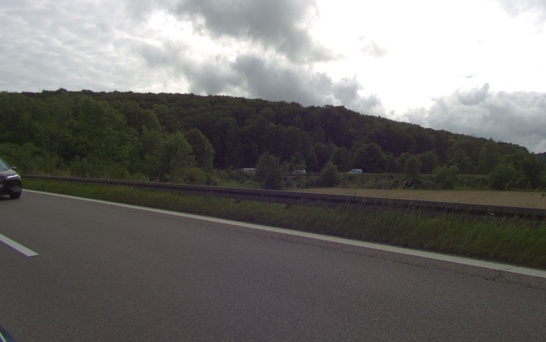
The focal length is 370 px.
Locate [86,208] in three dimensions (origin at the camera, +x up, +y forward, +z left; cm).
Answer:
(-109, 1176, 567)

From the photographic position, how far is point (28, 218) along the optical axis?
9975mm

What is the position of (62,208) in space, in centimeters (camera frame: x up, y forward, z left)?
(-112, 1208, 656)

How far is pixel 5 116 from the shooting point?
237 ft

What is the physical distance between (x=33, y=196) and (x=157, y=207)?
8633mm

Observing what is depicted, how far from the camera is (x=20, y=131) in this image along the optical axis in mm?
74624

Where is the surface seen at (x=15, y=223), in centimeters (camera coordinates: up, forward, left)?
(-119, 933, 615)

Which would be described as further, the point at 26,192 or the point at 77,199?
the point at 26,192

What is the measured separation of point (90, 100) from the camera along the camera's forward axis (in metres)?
74.6

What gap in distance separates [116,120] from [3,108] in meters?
19.6

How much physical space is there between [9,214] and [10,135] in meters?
73.4

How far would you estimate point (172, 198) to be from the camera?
11616 mm

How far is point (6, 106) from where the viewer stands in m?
71.8

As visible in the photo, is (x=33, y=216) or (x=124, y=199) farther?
(x=124, y=199)

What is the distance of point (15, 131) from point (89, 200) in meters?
73.5

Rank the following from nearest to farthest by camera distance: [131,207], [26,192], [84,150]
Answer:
1. [131,207]
2. [26,192]
3. [84,150]

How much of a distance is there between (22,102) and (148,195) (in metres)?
78.6

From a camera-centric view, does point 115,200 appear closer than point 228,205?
No

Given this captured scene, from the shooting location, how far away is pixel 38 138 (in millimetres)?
76207

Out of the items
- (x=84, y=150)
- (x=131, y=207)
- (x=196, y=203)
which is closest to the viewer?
(x=196, y=203)

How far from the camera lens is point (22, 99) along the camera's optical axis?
74448mm

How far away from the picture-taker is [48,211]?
443 inches

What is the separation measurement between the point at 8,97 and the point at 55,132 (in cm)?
1046
